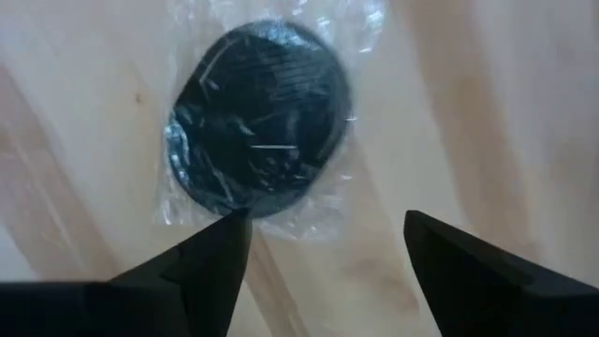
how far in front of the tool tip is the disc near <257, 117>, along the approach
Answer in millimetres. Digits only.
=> 53
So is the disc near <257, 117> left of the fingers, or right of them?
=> left
